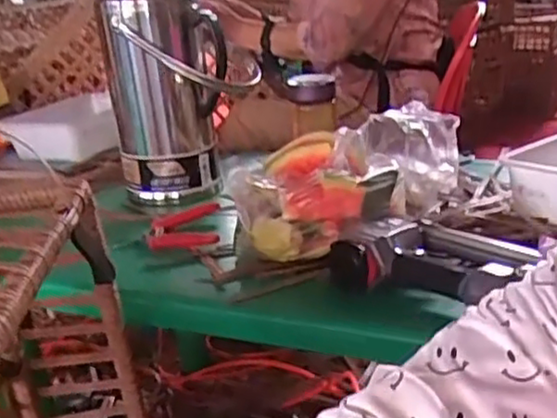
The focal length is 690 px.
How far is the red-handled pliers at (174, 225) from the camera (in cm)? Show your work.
Edges: (149, 229), (220, 210)
Actual size parallel to the image plane ≈ 10.4 cm
Apparent size = √((220 − 149)² + (229 − 210)²) = 73 px
Depth = focal length × actual size / apparent size = 690 × 10.4 / 73 = 98.3 cm
